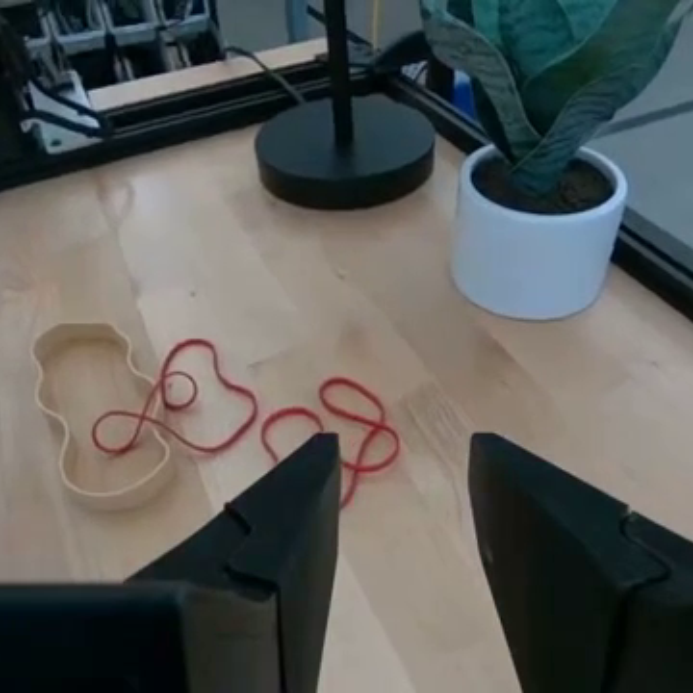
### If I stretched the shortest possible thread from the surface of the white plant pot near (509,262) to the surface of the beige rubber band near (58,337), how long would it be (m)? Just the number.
0.20

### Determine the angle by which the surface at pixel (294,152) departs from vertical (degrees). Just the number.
89

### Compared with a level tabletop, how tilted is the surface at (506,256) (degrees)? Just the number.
89

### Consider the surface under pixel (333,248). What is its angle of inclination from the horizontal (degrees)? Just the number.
0

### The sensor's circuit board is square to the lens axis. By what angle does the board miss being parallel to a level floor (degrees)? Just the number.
45

